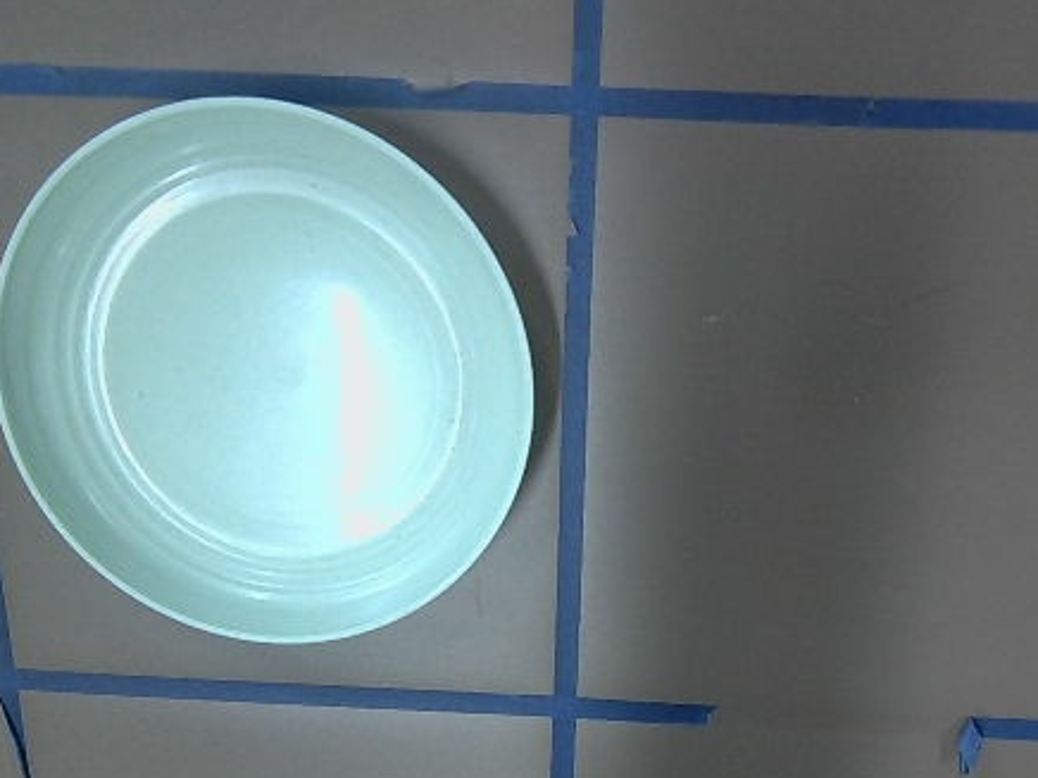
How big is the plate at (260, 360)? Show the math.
Actual size ~ 19.6 cm
Edge pixels: (58, 169), (462, 573)
Apparent size = sqrt((462 - 58)**2 + (573 - 169)**2) = 571 px
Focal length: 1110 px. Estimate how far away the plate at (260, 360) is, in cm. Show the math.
Depth = focal length * actual size / apparent size = 1110 * 19.6 / 571 = 38.1 cm
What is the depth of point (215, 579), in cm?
43.7
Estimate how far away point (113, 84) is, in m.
0.392
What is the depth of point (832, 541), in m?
0.437
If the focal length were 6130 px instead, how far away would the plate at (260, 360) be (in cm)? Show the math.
Depth = focal length * actual size / apparent size = 6130 * 19.6 / 571 = 210.4 cm
